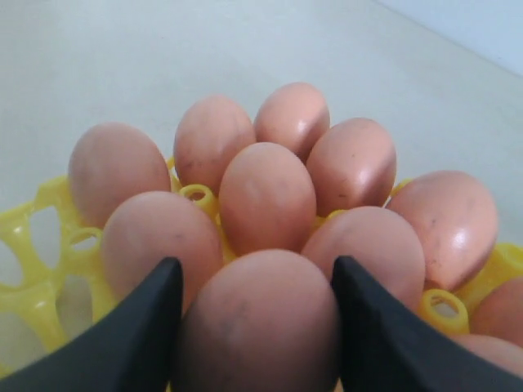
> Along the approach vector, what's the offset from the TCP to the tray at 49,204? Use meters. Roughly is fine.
~0.07 m
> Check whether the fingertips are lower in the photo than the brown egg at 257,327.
No
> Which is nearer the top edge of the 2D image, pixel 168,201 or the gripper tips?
Pixel 168,201
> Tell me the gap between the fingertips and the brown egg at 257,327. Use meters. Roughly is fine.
~0.03 m
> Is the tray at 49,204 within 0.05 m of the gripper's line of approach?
No
